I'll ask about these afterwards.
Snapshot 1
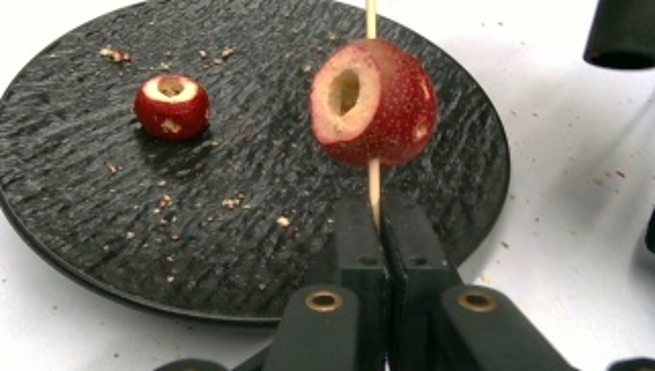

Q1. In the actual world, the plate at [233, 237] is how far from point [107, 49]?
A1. Somewhere around 12.4 centimeters.

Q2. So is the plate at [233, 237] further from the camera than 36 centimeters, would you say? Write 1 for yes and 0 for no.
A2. 0

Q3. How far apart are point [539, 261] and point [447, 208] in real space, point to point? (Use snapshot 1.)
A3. They're about 4.8 centimeters apart.

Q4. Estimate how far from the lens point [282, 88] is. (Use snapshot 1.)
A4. Roughly 22.3 centimeters from the viewpoint.

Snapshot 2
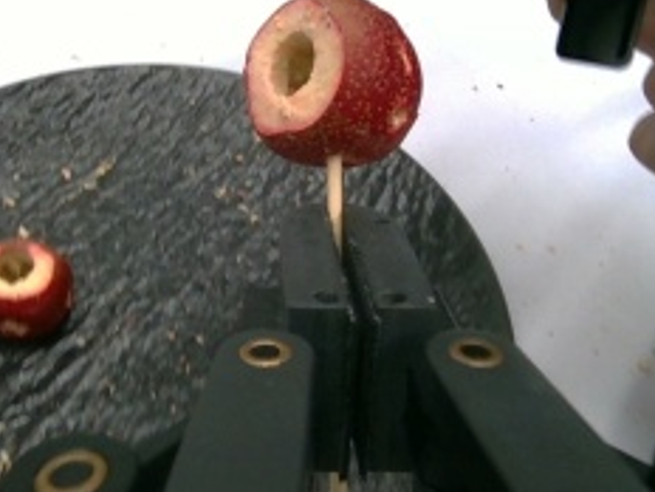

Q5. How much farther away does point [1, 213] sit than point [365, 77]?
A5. Just about 10.9 centimeters.

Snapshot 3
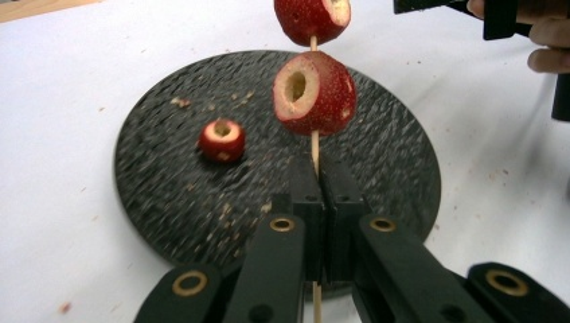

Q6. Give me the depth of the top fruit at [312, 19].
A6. 9.6 centimeters, roughly.

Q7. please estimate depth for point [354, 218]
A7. It's roughly 7.2 centimeters from the lens.

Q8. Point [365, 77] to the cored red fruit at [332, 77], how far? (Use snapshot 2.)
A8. It's about 0.4 centimeters.

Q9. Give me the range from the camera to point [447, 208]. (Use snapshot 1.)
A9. It's roughly 16.8 centimeters from the lens.

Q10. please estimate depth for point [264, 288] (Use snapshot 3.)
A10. I'd estimate 5.0 centimeters.

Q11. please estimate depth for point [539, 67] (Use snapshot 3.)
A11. Depth: 18.2 centimeters.

